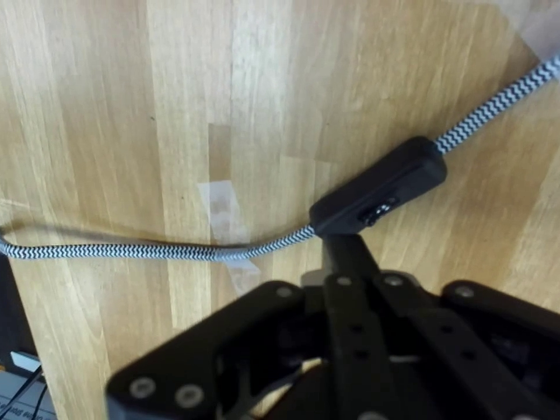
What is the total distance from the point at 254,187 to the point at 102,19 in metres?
0.10

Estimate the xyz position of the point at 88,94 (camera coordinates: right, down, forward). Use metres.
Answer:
(-0.089, -0.054, 0.197)

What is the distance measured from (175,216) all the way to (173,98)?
61 mm

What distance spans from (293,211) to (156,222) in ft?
0.24

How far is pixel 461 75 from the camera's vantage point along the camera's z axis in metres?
0.16

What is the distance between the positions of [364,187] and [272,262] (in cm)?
6.7

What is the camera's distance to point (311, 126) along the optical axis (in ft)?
0.59

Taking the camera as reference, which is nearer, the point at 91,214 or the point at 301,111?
the point at 301,111

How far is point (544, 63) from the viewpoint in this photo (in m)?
0.15

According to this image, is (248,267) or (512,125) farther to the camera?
(248,267)

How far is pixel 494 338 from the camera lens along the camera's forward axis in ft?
0.37

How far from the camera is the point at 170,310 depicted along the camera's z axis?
25.2cm

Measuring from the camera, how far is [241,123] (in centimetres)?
18.6

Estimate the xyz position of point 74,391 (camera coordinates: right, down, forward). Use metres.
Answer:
(-0.156, 0.138, 0.321)

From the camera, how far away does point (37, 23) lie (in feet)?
0.61

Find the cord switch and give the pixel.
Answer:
(379, 189)

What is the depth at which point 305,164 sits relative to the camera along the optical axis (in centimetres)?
18.8

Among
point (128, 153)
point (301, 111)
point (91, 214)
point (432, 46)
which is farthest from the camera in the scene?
point (91, 214)
